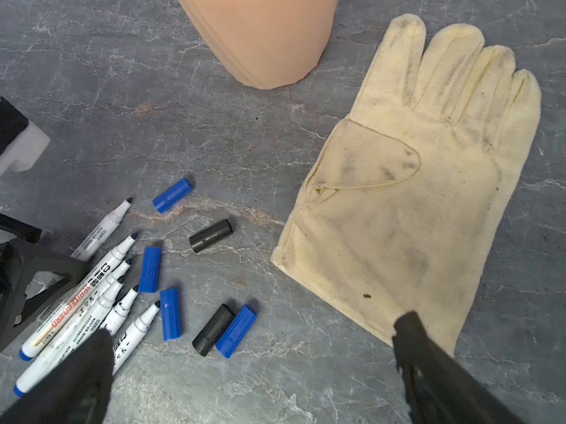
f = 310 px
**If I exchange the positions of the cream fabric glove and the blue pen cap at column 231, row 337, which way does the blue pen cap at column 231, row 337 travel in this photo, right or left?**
right

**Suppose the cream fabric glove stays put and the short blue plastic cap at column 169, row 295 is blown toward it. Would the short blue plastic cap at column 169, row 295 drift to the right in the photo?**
yes

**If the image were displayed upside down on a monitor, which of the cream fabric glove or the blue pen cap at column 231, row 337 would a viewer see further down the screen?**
the cream fabric glove

